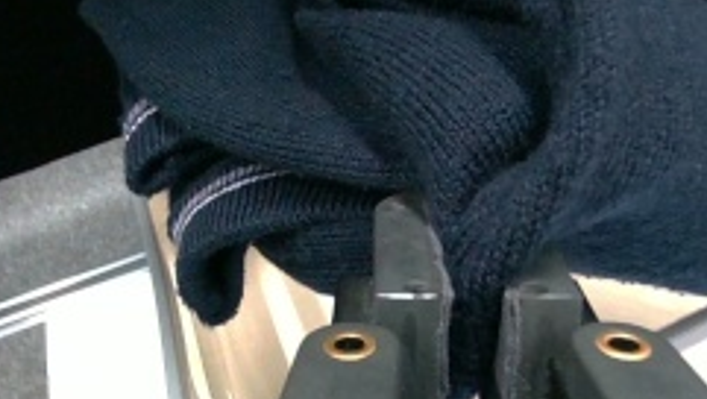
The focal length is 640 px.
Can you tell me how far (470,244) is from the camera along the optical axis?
0.083m

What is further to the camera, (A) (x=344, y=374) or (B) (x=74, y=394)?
(B) (x=74, y=394)

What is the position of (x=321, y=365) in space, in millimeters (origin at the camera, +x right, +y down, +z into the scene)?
(-3, 18, 68)

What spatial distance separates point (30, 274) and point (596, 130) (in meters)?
1.373

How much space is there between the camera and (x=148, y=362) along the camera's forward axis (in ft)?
1.023

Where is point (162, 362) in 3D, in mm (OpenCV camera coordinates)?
(-91, 78, 310)

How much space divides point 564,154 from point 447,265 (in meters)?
0.021

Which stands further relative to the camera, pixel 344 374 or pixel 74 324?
pixel 74 324

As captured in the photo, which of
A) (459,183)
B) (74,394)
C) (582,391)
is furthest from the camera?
(74,394)

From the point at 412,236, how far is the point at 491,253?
12mm

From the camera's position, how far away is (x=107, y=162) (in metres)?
1.489

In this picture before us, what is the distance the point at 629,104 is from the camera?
0.271 ft

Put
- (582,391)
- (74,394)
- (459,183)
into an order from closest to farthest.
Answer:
(582,391) < (459,183) < (74,394)

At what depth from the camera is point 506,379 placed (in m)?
0.079

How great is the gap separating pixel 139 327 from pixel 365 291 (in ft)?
0.881

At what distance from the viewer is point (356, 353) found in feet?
0.231

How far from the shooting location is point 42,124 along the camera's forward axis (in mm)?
1298

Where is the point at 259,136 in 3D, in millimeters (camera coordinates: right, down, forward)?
(-15, -10, 101)

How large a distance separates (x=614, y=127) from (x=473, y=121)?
19 mm

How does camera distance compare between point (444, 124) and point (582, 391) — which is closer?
point (582, 391)

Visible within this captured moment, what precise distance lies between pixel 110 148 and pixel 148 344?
1.313 metres

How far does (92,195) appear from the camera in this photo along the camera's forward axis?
55.91 inches

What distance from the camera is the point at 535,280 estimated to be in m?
0.080
